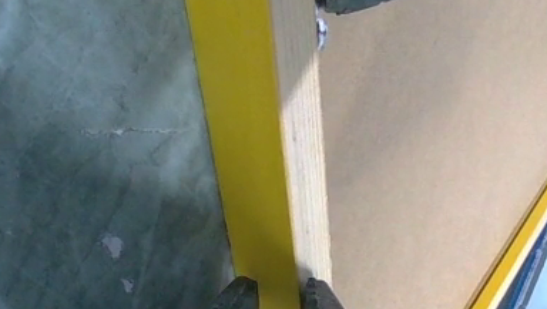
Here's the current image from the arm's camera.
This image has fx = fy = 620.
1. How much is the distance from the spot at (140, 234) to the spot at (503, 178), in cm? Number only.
24.1
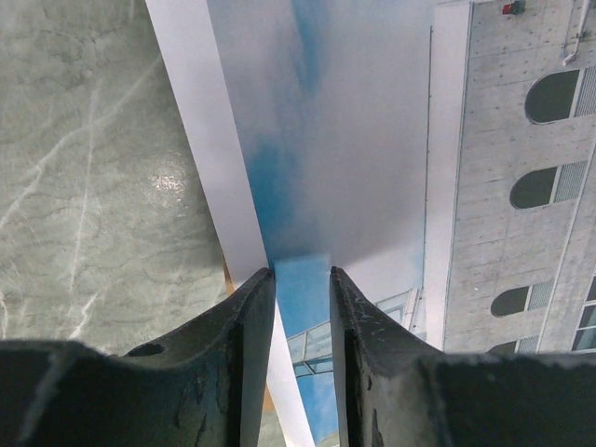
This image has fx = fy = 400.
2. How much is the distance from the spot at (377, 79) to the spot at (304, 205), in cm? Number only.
4.8
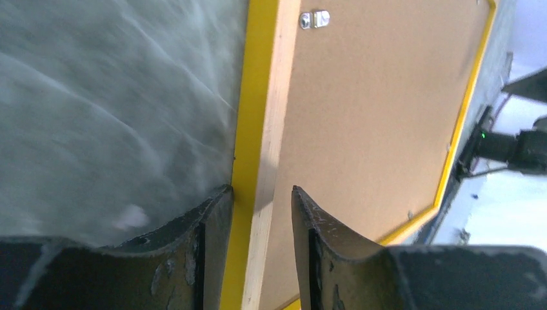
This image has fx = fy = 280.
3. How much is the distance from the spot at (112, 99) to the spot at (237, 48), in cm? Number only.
6.0
